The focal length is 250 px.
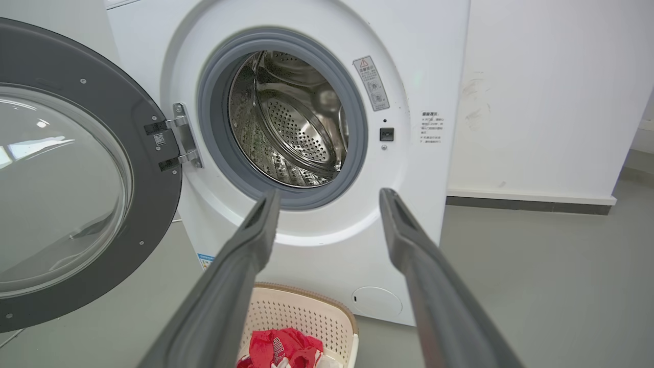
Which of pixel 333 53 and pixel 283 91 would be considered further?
pixel 283 91

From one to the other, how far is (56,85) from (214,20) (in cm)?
25.6

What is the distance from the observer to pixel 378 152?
43.3 centimetres

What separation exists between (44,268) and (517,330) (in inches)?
37.71

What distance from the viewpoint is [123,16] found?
43.4 cm

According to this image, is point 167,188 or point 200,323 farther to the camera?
point 167,188

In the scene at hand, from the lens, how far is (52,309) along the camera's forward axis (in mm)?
422

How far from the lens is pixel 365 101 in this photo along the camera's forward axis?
0.40m

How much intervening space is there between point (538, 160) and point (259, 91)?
99.6 cm

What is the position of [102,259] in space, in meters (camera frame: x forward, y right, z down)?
(0.451, -0.404, 0.140)

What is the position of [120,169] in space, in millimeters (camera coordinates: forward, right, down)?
(438, -357, -22)

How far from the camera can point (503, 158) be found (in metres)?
0.91

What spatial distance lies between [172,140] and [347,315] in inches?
19.40

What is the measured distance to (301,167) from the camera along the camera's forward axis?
85.9cm

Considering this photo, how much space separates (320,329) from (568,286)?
67.4 cm

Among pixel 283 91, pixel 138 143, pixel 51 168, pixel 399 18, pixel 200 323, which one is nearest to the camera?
pixel 200 323

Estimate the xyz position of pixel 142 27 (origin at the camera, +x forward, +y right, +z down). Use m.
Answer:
(0.434, -0.319, -0.272)

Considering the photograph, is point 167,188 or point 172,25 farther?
point 167,188

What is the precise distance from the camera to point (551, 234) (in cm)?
83.5

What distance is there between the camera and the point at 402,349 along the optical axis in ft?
1.88

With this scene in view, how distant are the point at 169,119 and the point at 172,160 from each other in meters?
0.08

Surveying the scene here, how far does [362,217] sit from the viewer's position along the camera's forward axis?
501 mm

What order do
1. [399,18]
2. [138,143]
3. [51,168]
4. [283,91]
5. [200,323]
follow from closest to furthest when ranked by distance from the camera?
[200,323] < [399,18] < [51,168] < [138,143] < [283,91]
